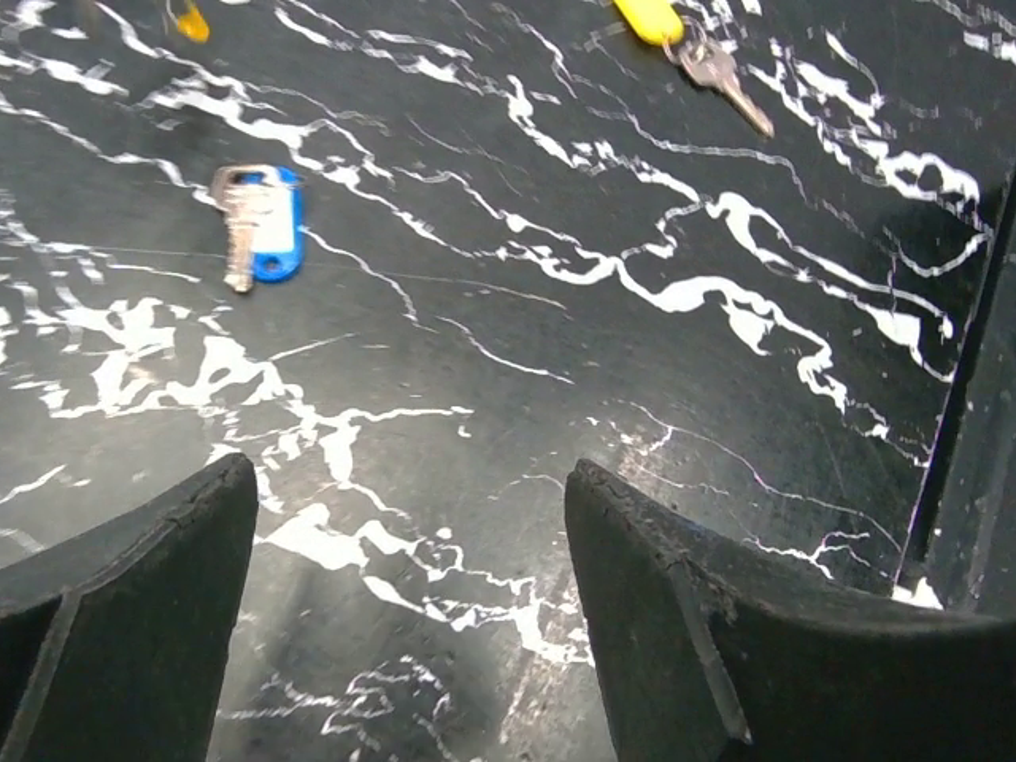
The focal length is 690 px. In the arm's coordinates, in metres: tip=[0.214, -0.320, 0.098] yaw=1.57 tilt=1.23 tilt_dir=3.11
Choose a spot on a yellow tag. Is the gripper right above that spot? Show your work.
Yellow tag: pixel (662, 35)
Going straight down, the gripper lands at: (390, 527)
Offset right in the image ≈ 0.116 m
Offset up in the image ≈ 0.213 m
Image right, in the arm's axes = (cos(yaw), sin(yaw)) = (cos(1.57), sin(1.57)) = (0.001, 1.000)
Image up, in the arm's axes = (-sin(yaw), cos(yaw)) = (-1.000, 0.001)
Move = offset right × image right + offset up × image up = 0.116 × (0.001, 1.000) + 0.213 × (-1.000, 0.001) = (-0.213, 0.116) m
New position = tip + move = (0.214, -0.320) + (-0.213, 0.116) = (0.001, -0.204) m
Distance to move = √((-0.213)² + 0.116²) = 0.243 m
Lined up (within 0.02 m)? 0.243 ≥ 0.02, so no
